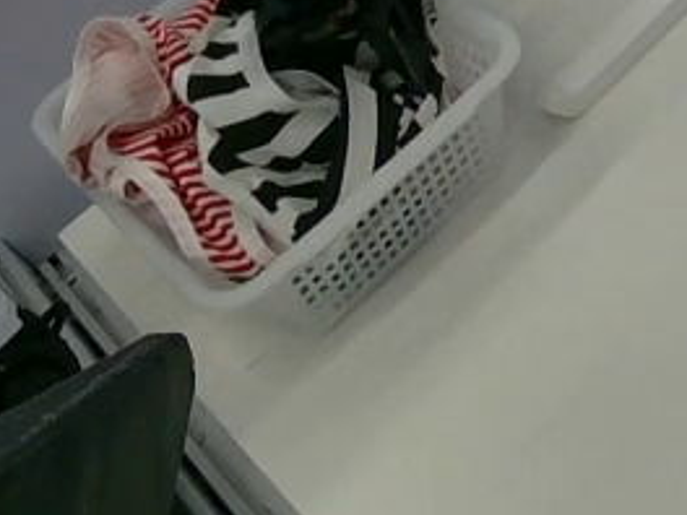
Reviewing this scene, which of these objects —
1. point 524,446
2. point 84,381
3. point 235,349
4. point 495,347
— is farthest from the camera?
point 235,349

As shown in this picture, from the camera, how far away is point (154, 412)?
13.8cm

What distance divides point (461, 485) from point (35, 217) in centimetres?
52.9

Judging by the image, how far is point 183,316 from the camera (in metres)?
0.779

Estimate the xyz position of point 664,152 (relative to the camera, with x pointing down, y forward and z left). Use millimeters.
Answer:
(-71, 665, -217)

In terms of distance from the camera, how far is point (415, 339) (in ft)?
2.174

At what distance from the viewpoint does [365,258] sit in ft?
2.159

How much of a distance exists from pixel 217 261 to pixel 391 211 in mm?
113

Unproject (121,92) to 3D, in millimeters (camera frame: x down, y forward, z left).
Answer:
(-105, 665, 138)

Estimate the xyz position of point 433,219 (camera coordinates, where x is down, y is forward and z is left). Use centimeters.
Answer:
(-2.6, 69.2, -6.2)

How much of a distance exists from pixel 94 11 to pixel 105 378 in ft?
2.681

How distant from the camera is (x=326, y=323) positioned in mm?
682

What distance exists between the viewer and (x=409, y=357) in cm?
65.5

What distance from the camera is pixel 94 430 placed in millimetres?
118

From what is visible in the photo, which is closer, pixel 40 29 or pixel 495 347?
pixel 495 347

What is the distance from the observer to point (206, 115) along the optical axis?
25.31 inches

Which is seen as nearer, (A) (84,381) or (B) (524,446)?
(A) (84,381)

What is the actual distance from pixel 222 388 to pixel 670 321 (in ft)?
1.002

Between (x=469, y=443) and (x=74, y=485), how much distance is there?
0.502 m

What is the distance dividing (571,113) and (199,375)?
0.321m

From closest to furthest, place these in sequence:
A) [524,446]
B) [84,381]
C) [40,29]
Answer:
[84,381], [524,446], [40,29]

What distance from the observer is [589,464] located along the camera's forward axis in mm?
553
